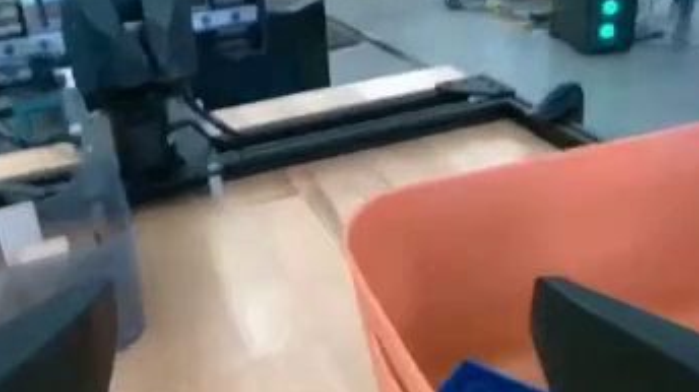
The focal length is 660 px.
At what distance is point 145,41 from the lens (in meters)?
0.375

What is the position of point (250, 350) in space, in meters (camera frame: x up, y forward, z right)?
(-0.095, 0.403, -0.062)

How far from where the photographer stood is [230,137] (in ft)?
2.106

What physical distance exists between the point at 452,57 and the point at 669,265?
3.341m

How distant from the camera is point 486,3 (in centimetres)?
429.7

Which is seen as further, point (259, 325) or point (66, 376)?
point (259, 325)

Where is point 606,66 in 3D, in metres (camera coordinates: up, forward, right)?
(0.637, 3.361, 1.238)

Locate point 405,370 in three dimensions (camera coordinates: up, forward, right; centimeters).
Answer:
(-5.8, 22.3, 1.8)

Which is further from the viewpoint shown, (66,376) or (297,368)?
(297,368)

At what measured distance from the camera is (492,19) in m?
4.167

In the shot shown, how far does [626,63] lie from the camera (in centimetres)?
336.9

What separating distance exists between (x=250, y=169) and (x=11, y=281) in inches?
11.38

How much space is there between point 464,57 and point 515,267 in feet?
11.091

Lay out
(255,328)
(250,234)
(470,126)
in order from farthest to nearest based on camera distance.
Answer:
(470,126) > (250,234) > (255,328)

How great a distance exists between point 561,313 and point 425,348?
0.858 ft

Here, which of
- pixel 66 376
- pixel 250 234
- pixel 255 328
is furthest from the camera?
pixel 250 234

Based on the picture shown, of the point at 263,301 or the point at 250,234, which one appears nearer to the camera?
the point at 263,301

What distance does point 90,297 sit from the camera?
0.297 ft

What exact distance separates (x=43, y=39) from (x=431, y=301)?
27.9cm

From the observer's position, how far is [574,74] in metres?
3.304

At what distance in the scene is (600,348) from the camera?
0.301 ft

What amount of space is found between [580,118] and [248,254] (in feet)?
1.200

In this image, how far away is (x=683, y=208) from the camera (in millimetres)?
377
